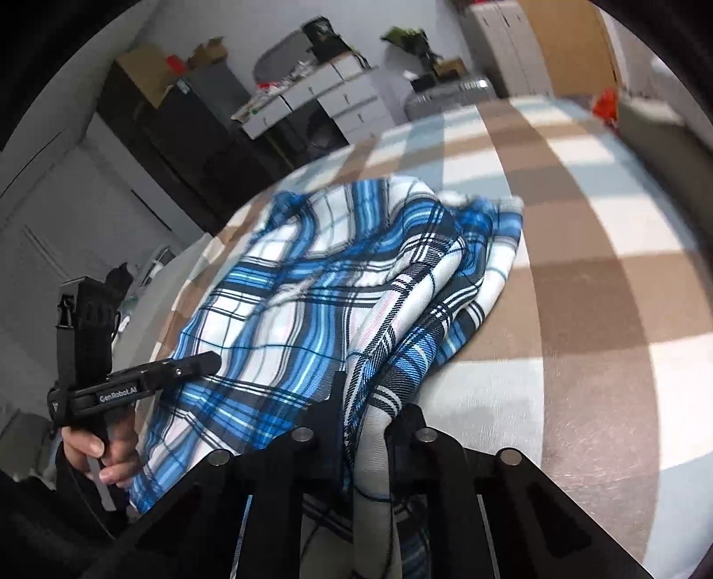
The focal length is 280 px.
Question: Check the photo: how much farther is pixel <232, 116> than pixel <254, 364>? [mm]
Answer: Approximately 1415 millimeters.

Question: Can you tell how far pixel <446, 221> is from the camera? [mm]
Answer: Approximately 145 millimeters.

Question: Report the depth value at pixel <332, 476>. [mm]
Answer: Approximately 63 millimeters.

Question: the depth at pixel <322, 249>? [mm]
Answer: Approximately 208 millimeters.

